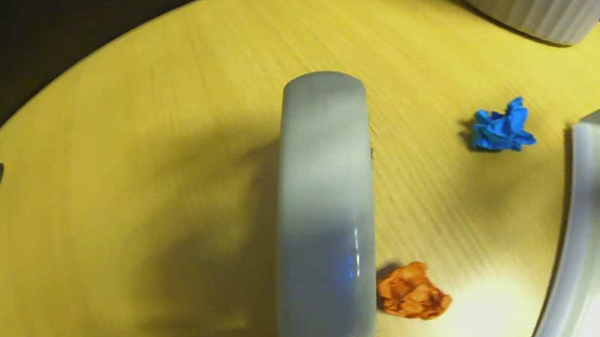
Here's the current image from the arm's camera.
The z-distance from the camera to pixel (x=267, y=81) is 22.2 cm.
From the lens, pixel (x=297, y=66) is about 22.6 cm away.
The vector from pixel (x=134, y=134) to pixel (x=299, y=332) has a length of 21.0 cm.
The distance from the camera to pixel (x=299, y=332) is 8.3 cm.
The straight-line distance between pixel (x=321, y=287) and pixel (x=297, y=66) is 19.3 cm.
The estimated depth of pixel (x=259, y=48) from the camera is 24.1 cm.
Measured point to point, pixel (x=250, y=172) and pixel (x=267, y=81) are 8.6 cm apart.
Out of pixel (x=250, y=172) and pixel (x=321, y=287), closest to the camera is pixel (x=321, y=287).
